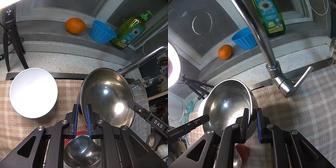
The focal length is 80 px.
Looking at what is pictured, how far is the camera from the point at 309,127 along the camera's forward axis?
136 millimetres

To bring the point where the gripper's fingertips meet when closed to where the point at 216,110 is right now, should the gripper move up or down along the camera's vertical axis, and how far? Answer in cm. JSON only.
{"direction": "down", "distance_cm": 2.2}

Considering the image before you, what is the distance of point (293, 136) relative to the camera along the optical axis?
5.5 centimetres

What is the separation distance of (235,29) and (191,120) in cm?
59.6

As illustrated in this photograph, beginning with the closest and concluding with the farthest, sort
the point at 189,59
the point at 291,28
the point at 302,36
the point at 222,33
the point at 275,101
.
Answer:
the point at 275,101 → the point at 302,36 → the point at 291,28 → the point at 222,33 → the point at 189,59

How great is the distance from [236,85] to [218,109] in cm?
8.0

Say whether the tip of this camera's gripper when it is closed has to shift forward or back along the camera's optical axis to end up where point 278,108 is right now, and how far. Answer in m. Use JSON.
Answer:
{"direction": "forward", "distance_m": 0.073}

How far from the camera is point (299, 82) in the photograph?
0.517ft

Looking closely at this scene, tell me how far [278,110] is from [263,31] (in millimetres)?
187

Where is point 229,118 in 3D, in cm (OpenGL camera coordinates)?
(-5.3, -8.1, -17.0)

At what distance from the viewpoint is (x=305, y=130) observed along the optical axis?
14.0cm

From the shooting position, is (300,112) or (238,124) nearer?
(238,124)

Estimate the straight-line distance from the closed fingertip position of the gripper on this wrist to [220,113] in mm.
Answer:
101

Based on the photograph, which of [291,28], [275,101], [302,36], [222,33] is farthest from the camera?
[222,33]

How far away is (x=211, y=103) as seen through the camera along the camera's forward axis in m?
0.184

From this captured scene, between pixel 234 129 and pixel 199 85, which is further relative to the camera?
pixel 199 85

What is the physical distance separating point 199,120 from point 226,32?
401 mm

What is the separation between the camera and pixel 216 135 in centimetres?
6.2

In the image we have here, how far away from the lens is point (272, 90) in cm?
23.1

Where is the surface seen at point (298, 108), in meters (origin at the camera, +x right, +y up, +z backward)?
(0.120, -0.062, -0.174)

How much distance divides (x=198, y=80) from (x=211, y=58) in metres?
0.158

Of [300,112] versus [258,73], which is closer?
[300,112]

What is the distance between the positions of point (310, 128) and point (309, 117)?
31 millimetres

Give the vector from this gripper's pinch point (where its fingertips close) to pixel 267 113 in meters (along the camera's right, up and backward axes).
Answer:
(0.041, -0.035, -0.080)

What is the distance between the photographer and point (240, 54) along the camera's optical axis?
1.047 ft

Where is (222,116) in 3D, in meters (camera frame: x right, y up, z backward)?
(-0.074, -0.080, -0.176)

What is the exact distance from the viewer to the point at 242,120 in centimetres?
8.7
